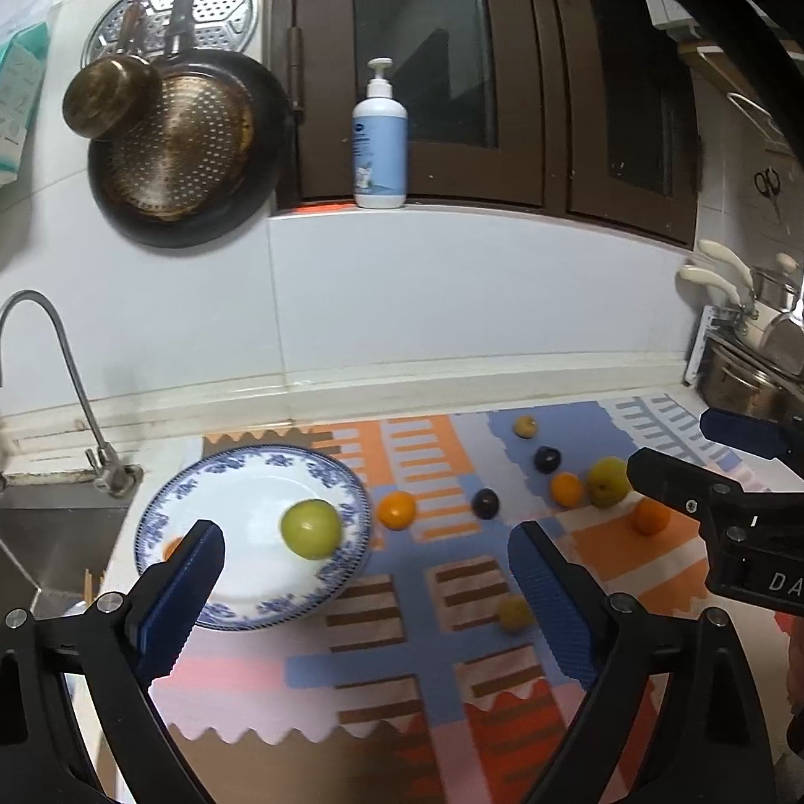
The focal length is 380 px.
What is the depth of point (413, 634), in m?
0.23
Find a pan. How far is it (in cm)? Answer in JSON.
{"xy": [176, 182], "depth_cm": 27.5}
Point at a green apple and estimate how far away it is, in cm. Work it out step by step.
Pixel: (310, 526)
Edge pixels: (302, 501), (321, 559)
Apparent span = √((321 - 302)² + (559 - 501)²) = 61 px
Actual span ≈ 4.7 cm
Distance from the camera = focal length × actual span / apparent span = 380 × 4.7 / 61 = 29.3 cm
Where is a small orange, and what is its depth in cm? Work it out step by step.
Pixel: (396, 512)
Edge pixels: (383, 524), (412, 495)
Apparent span = √((412 - 383)² + (524 - 495)²) = 41 px
Actual span ≈ 3.5 cm
Distance from the camera = focal length × actual span / apparent span = 380 × 3.5 / 41 = 32.4 cm
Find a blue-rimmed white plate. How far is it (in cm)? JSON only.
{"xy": [241, 487], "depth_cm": 36.3}
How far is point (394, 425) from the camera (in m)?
0.45
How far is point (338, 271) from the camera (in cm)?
39.3
